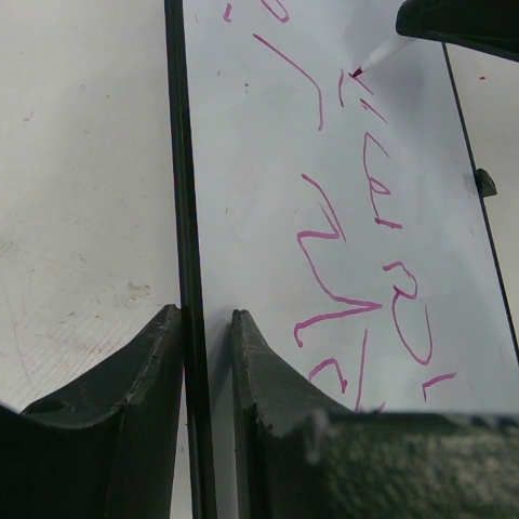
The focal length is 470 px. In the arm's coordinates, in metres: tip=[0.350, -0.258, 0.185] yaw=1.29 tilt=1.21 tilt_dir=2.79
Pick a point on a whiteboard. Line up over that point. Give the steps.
Whiteboard: at (347, 249)
Spot straight below the gripper: (206, 318)
Offset right in the picture ≈ 0.067 m
Offset up in the picture ≈ 0.040 m
Picture right, in the arm's axes = (cos(yaw), sin(yaw)) = (cos(1.29), sin(1.29)) = (0.277, 0.961)
Picture up, in the arm's axes = (-sin(yaw), cos(yaw)) = (-0.961, 0.277)
Move = offset right × picture right + offset up × picture up = 0.067 × (0.277, 0.961) + 0.040 × (-0.961, 0.277) = (-0.020, 0.075) m
Target = tip + move = (0.350, -0.258) + (-0.020, 0.075) = (0.330, -0.183) m
Distance to move = √((-0.020)² + 0.075²) = 0.078 m
Lined up before the move (within 0.02 m)? 0.078 ≥ 0.02, so no
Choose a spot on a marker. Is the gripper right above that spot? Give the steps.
Marker: at (391, 45)
Spot straight below the gripper: (206, 318)
Offset right in the picture ≈ 0.120 m
Offset up in the picture ≈ 0.187 m
Picture right, in the arm's axes = (cos(yaw), sin(yaw)) = (cos(1.29), sin(1.29)) = (0.277, 0.961)
Picture up, in the arm's axes = (-sin(yaw), cos(yaw)) = (-0.961, 0.277)
Move = offset right × picture right + offset up × picture up = 0.120 × (0.277, 0.961) + 0.187 × (-0.961, 0.277) = (-0.146, 0.167) m
Target = tip + move = (0.350, -0.258) + (-0.146, 0.167) = (0.204, -0.091) m
Distance to move = √((-0.146)² + 0.167²) = 0.222 m
Lined up (within 0.02 m)? 0.222 ≥ 0.02, so no
